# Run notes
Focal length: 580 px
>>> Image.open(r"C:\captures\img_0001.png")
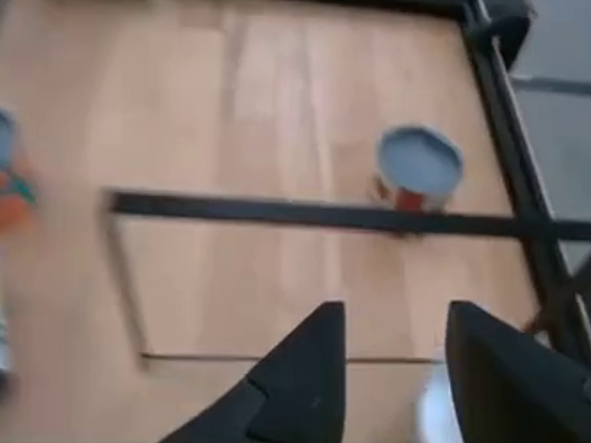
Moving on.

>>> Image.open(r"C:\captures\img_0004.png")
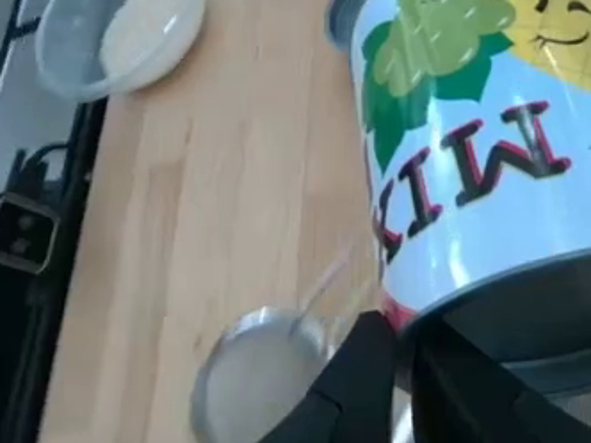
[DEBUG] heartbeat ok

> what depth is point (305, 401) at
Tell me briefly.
That's 6.7 cm.
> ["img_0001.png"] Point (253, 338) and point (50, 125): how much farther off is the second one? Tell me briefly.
8.7 cm, approximately.
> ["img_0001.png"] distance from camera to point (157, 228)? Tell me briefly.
41.6 cm, roughly.
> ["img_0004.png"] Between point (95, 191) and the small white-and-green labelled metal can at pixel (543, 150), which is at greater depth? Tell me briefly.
Looks like point (95, 191).
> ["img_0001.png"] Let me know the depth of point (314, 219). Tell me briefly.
About 21.2 cm.
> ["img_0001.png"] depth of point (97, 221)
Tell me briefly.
It's roughly 41.4 cm from the lens.
